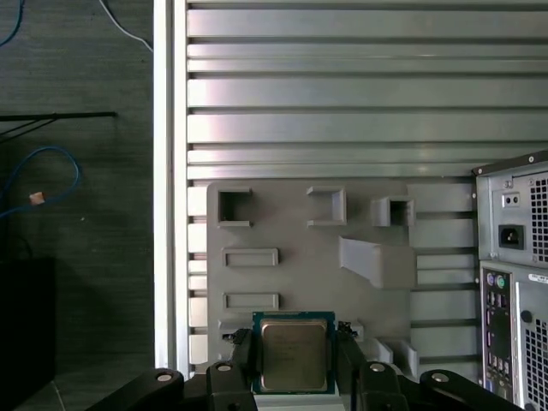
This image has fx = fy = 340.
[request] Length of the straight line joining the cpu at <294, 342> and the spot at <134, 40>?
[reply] The distance is about 138.4 cm.
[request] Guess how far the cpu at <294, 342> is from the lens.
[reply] 15.0 cm.
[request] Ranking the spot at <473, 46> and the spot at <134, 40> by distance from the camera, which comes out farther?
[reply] Farther: the spot at <134, 40>
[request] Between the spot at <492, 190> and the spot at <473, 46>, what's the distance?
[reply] I get 16.8 cm.
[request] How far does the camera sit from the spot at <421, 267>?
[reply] Close to 37.6 cm.
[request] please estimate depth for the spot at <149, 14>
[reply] The spot at <149, 14> sits about 124.0 cm away.
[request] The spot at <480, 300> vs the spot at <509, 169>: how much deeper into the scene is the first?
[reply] About 5.3 cm.
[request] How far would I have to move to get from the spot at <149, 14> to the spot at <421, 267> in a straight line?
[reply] Around 132.3 cm, point to point.
